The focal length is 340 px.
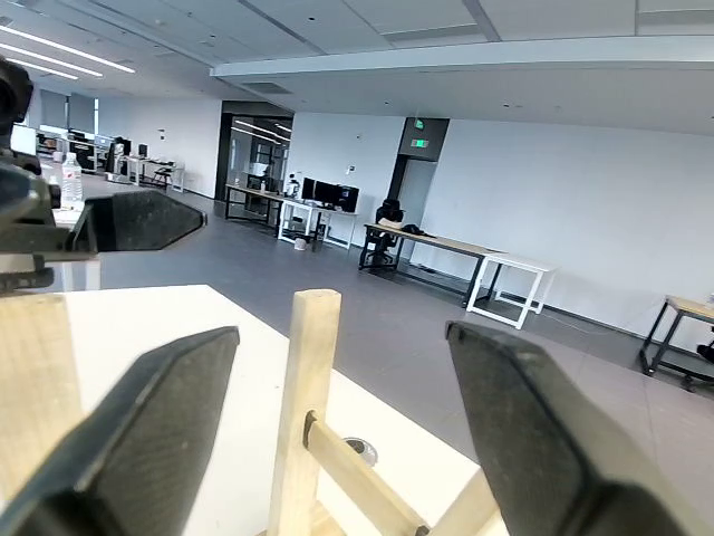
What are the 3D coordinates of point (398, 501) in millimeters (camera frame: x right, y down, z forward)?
(23, 104, 169)

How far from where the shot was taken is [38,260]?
0.582 feet

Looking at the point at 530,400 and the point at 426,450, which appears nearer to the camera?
the point at 530,400

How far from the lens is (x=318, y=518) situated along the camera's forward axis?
30.2cm

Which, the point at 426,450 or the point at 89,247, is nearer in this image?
the point at 89,247

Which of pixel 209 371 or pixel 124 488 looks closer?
pixel 124 488

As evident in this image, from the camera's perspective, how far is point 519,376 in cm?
6.7

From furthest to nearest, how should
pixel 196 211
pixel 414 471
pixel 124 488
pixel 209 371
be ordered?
pixel 414 471
pixel 196 211
pixel 209 371
pixel 124 488

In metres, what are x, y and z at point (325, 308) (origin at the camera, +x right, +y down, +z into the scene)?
(-0.016, 0.009, 0.193)

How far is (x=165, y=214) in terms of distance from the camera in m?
0.167

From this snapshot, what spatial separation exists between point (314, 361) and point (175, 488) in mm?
130

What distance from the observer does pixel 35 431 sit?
0.168 m

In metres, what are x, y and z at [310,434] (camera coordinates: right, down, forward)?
(-0.025, 0.084, 0.201)

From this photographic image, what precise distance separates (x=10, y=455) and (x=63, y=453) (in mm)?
181

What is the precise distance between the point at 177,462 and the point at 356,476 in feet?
0.449

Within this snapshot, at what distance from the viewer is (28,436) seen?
16.7 centimetres

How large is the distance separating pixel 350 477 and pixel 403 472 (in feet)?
0.729

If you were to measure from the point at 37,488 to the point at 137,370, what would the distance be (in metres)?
0.024

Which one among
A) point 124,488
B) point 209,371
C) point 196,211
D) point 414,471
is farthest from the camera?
point 414,471

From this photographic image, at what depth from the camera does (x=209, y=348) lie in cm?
7.9

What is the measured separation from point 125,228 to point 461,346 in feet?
0.556

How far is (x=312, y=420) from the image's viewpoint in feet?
0.661

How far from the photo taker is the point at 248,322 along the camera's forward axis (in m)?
0.621
